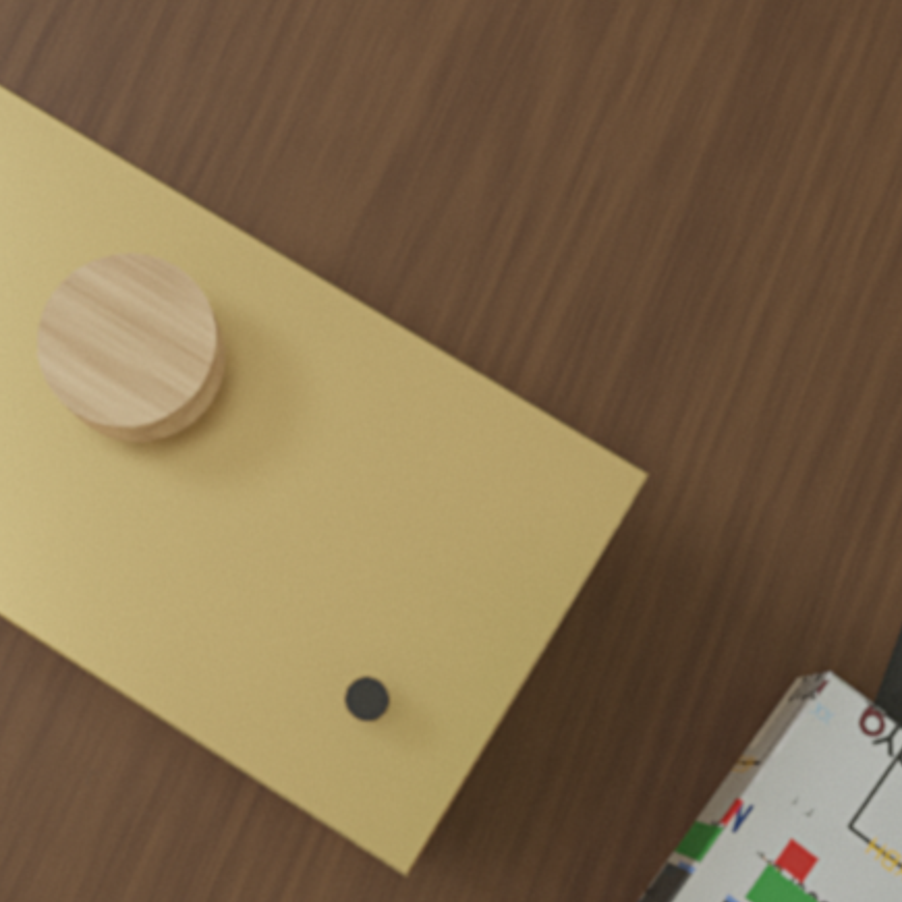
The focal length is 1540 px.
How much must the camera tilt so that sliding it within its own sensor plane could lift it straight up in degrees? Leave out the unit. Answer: 79
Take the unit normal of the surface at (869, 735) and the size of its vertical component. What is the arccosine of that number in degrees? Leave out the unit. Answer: 0
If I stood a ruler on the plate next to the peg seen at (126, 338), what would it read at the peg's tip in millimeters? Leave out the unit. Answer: 13
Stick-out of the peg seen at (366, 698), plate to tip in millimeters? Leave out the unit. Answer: 7
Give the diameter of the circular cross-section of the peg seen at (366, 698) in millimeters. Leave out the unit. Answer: 8
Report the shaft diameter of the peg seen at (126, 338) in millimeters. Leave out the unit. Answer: 31
